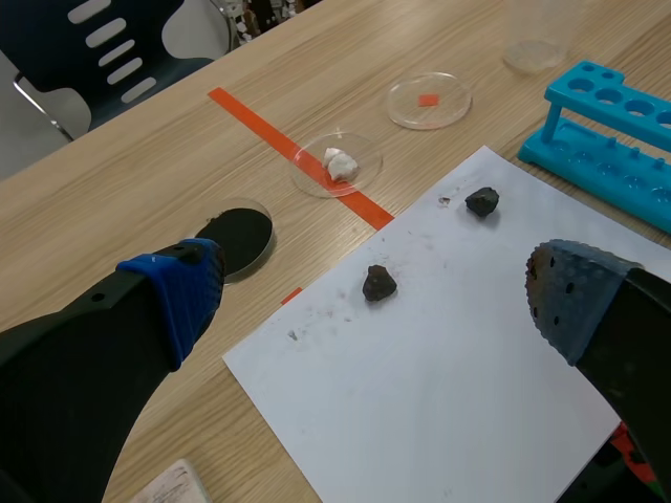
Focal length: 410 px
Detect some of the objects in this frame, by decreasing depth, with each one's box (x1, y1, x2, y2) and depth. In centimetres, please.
- dark blue chair: [0, 0, 212, 140]; 103.5 cm
- clear petri dish: [387, 72, 472, 130]; 44.3 cm
- clear plastic cup: [503, 0, 584, 73]; 42.3 cm
- clear petri dish: [289, 131, 383, 198]; 41.1 cm
- white rock: [323, 148, 344, 168]; 40.2 cm
- white rock: [328, 152, 359, 181]; 39.0 cm
- clear petri dish: [187, 198, 276, 284]; 37.6 cm
- dark rock: [466, 187, 499, 218]; 33.4 cm
- blue test tube rack: [518, 61, 671, 233]; 32.9 cm
- dark rock: [363, 265, 397, 302]; 30.7 cm
- white paper sheet: [224, 148, 671, 503]; 28.2 cm

